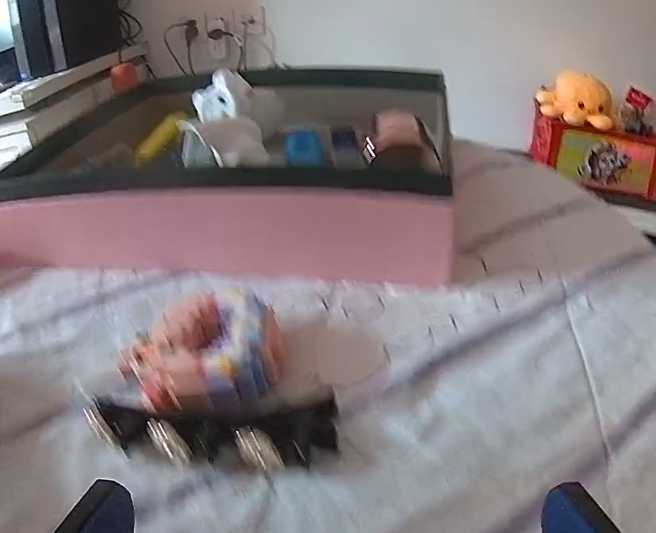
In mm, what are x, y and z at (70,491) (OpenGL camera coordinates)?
(-89, -73, -137)

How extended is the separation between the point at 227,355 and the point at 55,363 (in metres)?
0.09

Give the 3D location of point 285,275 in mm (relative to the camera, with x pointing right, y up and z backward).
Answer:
(-20, -4, -234)

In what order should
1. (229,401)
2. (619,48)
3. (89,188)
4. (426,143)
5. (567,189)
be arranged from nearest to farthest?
(229,401)
(89,188)
(426,143)
(567,189)
(619,48)

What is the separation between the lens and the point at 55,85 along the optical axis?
3.104ft

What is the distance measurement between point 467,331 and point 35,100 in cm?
106.3

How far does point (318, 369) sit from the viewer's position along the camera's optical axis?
7.14 inches

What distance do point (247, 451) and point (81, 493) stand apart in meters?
0.06

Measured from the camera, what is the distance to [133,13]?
1241mm

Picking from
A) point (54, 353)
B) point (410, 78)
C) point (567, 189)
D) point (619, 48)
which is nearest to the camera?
point (54, 353)

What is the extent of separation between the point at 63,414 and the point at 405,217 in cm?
16.2

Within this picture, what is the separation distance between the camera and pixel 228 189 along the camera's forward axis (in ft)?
0.71

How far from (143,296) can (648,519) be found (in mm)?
233

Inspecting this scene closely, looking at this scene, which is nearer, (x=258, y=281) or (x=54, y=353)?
(x=54, y=353)

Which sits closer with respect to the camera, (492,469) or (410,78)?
(492,469)

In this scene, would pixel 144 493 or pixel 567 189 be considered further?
pixel 567 189

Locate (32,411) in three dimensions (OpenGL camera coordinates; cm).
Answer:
(-12.1, -5.4, -16.7)

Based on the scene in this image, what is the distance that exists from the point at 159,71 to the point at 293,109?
1.11 metres

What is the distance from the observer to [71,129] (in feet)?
1.10

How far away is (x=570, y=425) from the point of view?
0.15 metres

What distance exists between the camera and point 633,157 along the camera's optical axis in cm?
99.8

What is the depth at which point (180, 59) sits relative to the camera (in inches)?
50.80

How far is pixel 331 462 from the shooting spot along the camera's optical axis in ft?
0.48
